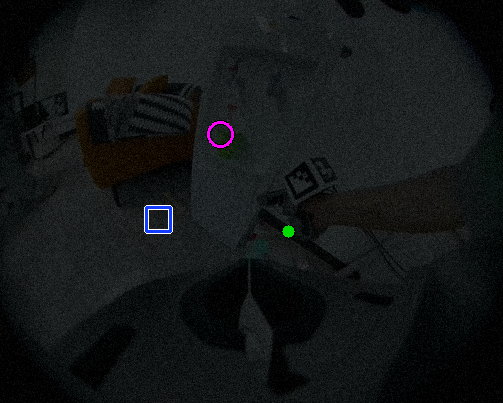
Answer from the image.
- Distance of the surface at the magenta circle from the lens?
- 26.1 centimeters
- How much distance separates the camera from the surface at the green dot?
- 76.8 centimeters
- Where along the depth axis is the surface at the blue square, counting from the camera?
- 55.8 centimeters
